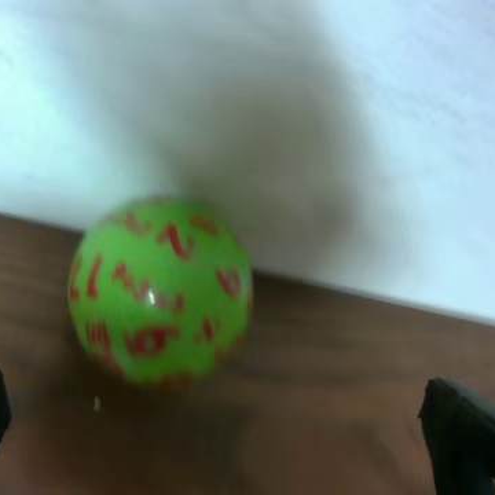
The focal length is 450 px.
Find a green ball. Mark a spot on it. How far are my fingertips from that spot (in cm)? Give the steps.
Where the fingertips would meet: at (209, 409), depth ≈ 9.5 cm
Green ball: at (161, 268), depth ≈ 13.6 cm
Ahead = object depth - fingertip depth = 13.6 - 9.5 = 4.1 cm
Right of the fingertips ≈ -1.5 cm
Down from the fingertips ≈ -2.8 cm
Total distance = √(ahead² + right² + down²) = √(4.1² + (-1.5)² + (-2.8)²) = 5.2 cm
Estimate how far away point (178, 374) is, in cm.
14.5
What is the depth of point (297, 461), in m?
0.196
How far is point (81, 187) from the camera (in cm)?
18.7
